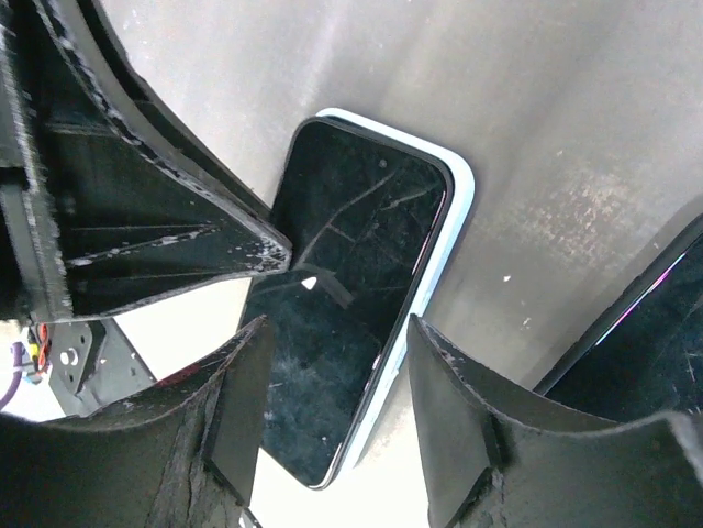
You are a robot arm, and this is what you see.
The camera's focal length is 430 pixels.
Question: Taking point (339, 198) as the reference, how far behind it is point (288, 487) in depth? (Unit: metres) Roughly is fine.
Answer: About 0.05 m.

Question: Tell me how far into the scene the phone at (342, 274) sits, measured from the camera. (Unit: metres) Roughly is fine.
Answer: About 0.17 m.

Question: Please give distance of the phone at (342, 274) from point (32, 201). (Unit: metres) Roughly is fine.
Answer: About 0.10 m.

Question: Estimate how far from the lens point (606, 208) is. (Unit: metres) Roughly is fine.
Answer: About 0.13 m.

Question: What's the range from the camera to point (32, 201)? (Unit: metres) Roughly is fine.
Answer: About 0.11 m.

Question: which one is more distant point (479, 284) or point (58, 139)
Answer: Point (479, 284).

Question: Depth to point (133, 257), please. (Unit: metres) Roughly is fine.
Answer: About 0.14 m.

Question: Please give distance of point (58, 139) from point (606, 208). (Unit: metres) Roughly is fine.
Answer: About 0.15 m.

